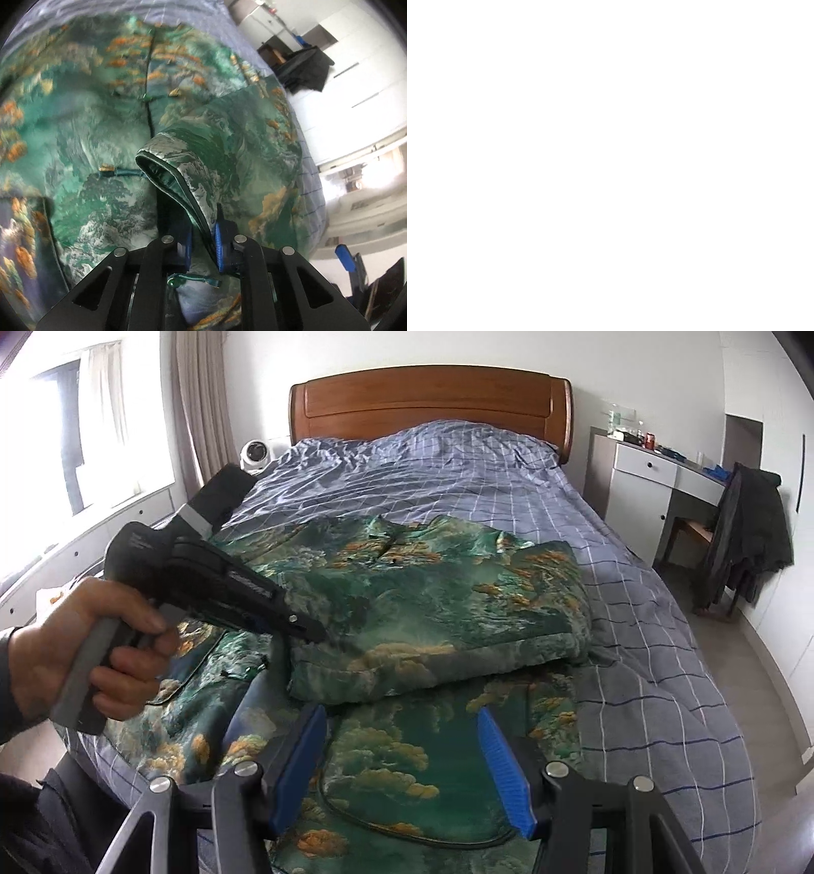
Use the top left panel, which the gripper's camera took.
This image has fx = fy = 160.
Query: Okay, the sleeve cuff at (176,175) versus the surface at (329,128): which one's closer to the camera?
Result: The sleeve cuff at (176,175), I think.
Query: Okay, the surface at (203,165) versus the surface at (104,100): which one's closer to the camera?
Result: The surface at (203,165), I think.
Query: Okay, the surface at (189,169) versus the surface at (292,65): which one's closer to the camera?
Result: The surface at (189,169), I think.
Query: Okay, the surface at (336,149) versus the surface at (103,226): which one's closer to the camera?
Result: The surface at (103,226), I think.
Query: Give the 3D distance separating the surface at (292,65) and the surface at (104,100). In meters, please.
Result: roughly 1.905 m
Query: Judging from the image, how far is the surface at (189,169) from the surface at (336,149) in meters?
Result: ~2.202 m
